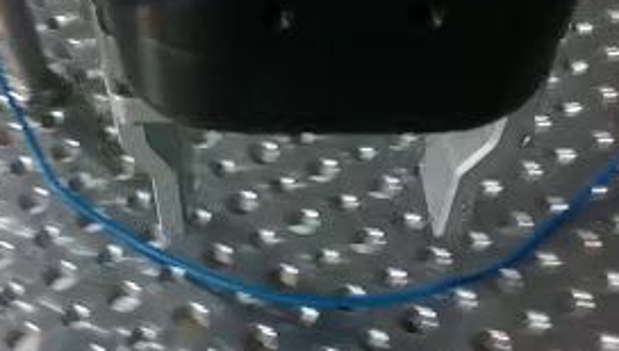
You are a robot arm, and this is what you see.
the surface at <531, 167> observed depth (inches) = 8.9
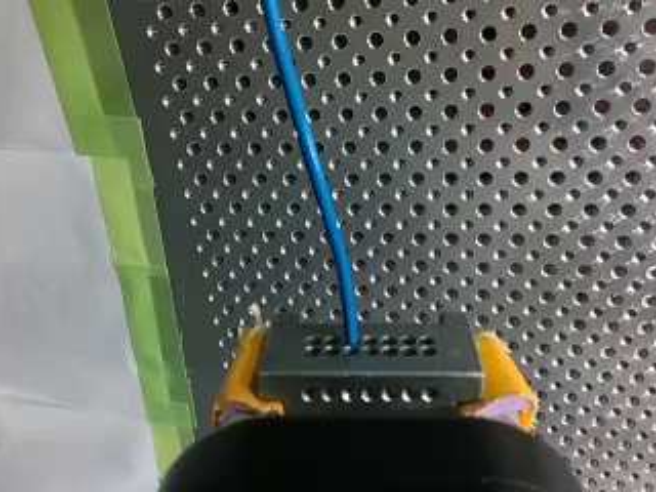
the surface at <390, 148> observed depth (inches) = 14.4
